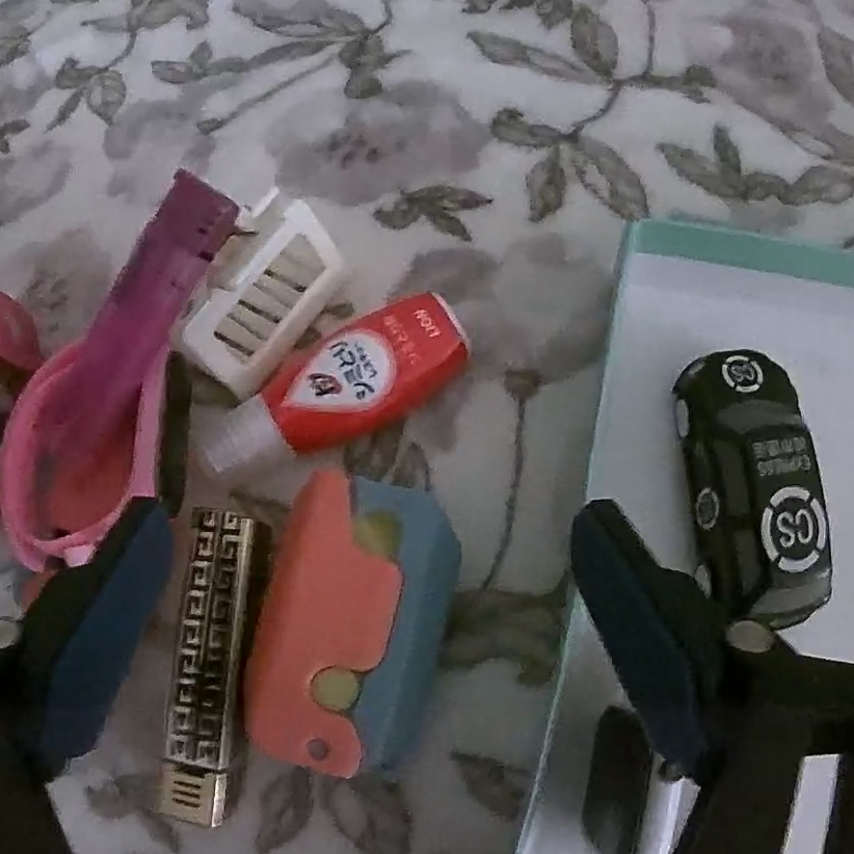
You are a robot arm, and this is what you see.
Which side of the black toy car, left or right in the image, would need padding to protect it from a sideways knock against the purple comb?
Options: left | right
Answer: left
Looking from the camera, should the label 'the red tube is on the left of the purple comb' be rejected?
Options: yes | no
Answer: yes
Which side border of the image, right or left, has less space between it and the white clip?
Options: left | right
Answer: left
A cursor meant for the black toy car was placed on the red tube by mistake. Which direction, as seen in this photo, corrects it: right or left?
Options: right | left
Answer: right
